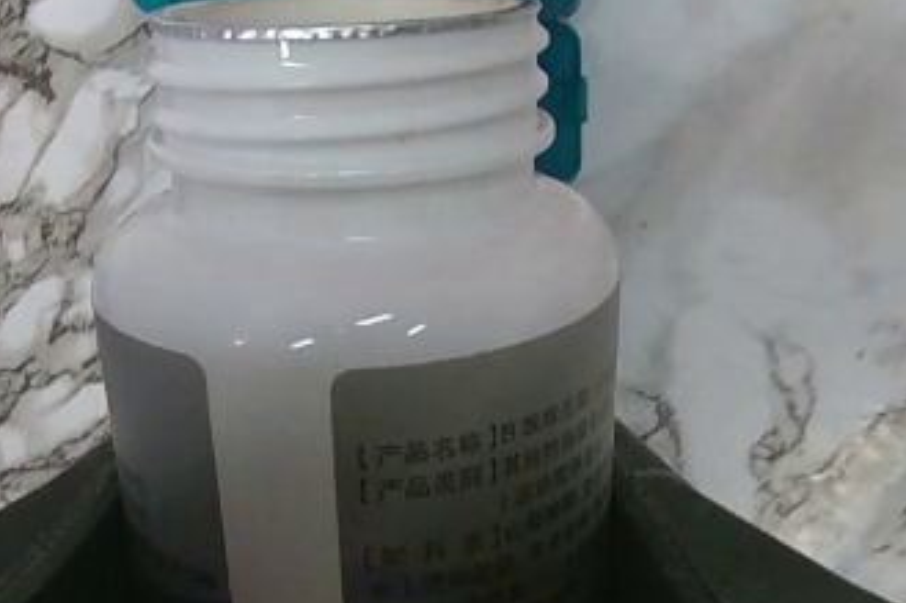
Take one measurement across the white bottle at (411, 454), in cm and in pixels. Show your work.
True size ≈ 4.5 cm
Endpoints: (117, 454), (609, 454)
Size in pixels = 609 − 117 = 492 px
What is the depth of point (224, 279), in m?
0.085
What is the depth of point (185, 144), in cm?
8.9
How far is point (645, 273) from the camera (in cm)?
21.2
